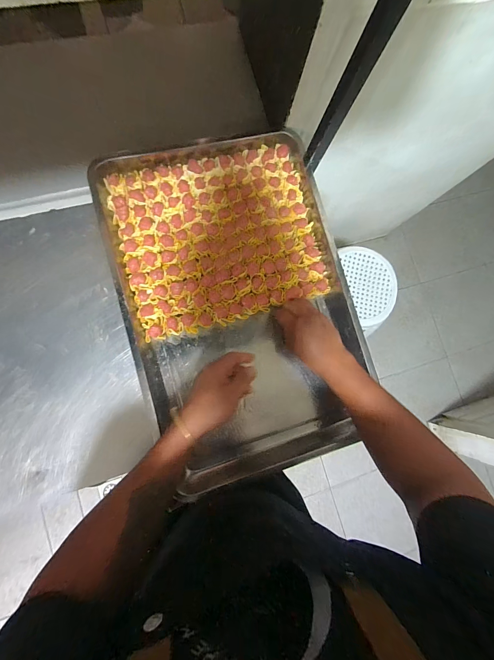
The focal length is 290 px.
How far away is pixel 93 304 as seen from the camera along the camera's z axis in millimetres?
503

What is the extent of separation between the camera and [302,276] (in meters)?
0.53

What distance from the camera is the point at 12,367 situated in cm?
47.3

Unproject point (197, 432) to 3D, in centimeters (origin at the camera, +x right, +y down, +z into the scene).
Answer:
(-6.7, 13.8, 38.5)

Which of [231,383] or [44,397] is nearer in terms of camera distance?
[231,383]

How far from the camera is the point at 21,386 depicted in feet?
1.55

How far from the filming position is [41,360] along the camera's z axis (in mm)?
482

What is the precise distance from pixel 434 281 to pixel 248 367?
1.40 metres

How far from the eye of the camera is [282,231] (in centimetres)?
53.7

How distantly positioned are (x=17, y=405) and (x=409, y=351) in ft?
4.88

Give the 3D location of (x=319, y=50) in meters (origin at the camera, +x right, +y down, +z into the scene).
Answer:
(0.103, -0.400, 0.410)

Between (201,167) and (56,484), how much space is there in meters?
0.59

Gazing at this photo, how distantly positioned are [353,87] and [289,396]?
20.48 inches

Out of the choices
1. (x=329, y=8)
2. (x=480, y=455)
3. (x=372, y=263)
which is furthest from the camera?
(x=480, y=455)

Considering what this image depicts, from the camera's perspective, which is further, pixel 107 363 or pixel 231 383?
pixel 107 363

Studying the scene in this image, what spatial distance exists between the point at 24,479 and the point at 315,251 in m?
0.62

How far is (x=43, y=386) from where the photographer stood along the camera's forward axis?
48.0 cm

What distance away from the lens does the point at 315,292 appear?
53.5 cm

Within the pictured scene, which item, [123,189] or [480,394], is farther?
[480,394]

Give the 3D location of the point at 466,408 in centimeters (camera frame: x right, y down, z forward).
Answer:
(104.9, 37.6, 136.9)

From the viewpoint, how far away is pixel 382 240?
4.587 ft

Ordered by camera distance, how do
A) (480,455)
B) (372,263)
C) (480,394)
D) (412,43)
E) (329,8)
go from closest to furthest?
(329,8) → (412,43) → (372,263) → (480,455) → (480,394)

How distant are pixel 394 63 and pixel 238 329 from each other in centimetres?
49.0
